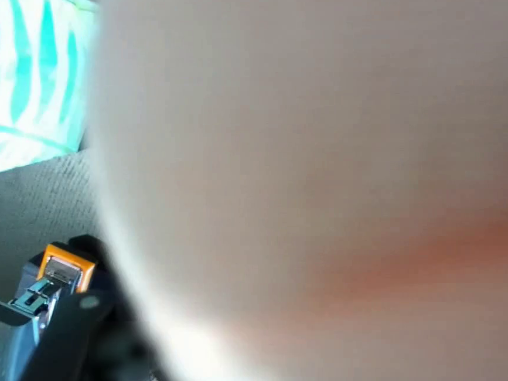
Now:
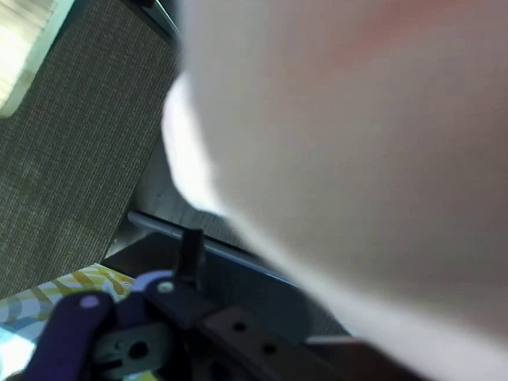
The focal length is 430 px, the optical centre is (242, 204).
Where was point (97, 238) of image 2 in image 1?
hidden
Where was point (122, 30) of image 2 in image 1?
out of view
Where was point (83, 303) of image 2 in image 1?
on the gripper
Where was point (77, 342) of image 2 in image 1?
on the gripper
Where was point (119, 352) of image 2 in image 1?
on the gripper
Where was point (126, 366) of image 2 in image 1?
on the gripper
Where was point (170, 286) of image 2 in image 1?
on the gripper
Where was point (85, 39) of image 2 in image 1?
out of view
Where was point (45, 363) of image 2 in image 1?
on the gripper
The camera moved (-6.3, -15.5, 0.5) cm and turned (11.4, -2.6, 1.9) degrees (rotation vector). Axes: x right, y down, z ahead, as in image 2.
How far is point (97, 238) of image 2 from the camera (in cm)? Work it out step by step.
In image 1: hidden, so can't triangulate
Depth ≈ 113.1 cm
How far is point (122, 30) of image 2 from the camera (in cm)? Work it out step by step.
In image 1: out of view, so can't triangulate
Depth ≈ 107.5 cm
